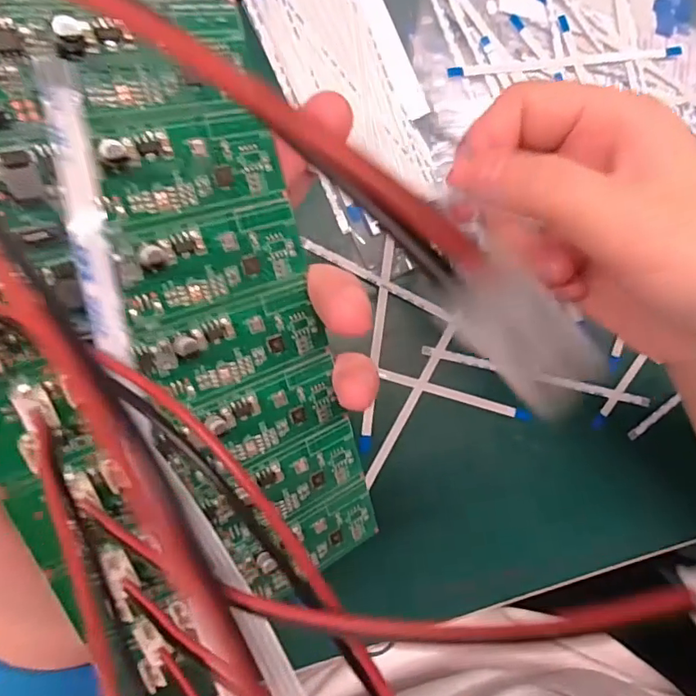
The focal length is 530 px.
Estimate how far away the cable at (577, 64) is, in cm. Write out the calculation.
Edge pixels: (447, 70), (683, 49)
Real span ≈ 11.4 cm
Span in the image = √((683 - 447)² + (70 - 49)²) = 237 px
Depth = focal length · real span / span in the image = 530 · 11.4 / 237 = 25.5 cm
